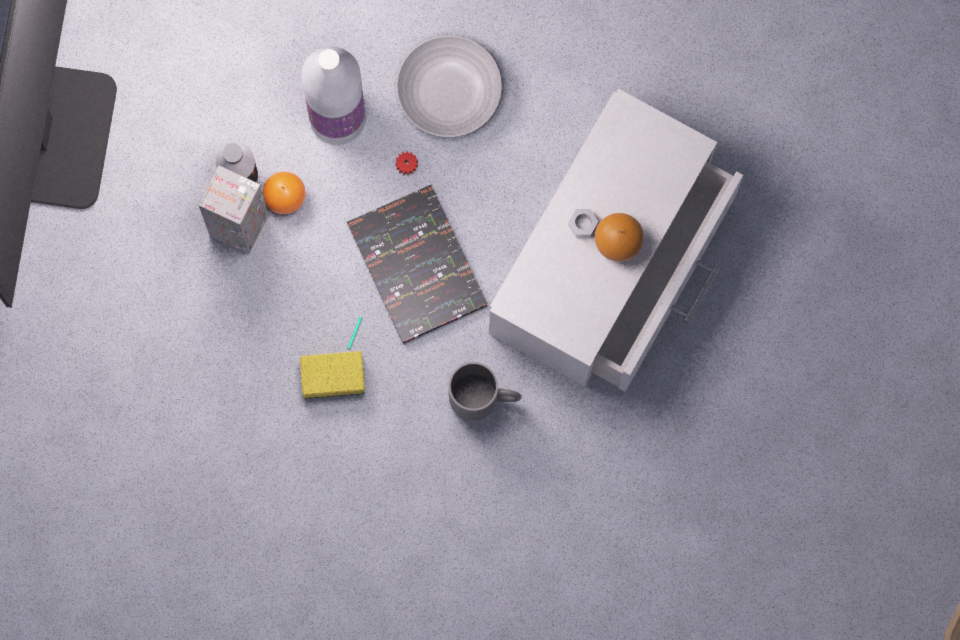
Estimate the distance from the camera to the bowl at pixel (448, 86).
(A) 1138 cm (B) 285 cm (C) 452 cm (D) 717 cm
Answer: C
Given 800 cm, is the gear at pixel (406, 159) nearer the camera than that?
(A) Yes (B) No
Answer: A
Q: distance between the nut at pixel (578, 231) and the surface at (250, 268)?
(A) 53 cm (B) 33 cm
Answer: A
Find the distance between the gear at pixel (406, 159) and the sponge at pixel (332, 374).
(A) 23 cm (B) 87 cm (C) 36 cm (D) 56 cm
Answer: C
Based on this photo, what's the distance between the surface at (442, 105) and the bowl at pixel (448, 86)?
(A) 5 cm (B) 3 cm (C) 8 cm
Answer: B
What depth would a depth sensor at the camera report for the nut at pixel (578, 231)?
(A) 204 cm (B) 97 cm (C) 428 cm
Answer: C
